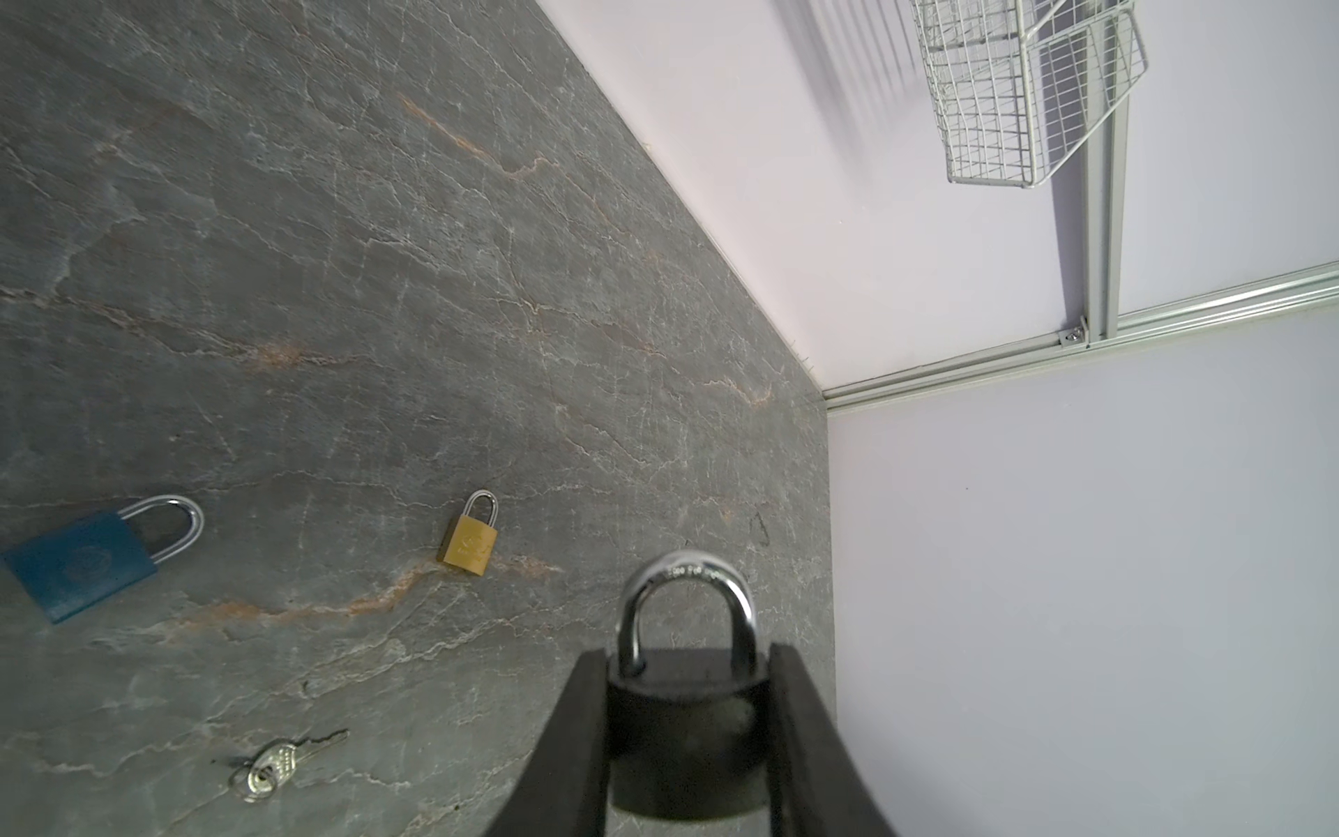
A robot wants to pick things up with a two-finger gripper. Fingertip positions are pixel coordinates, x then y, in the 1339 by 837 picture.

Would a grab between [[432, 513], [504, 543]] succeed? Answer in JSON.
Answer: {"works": true}

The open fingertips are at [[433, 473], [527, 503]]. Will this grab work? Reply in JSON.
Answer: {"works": false, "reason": "slips"}

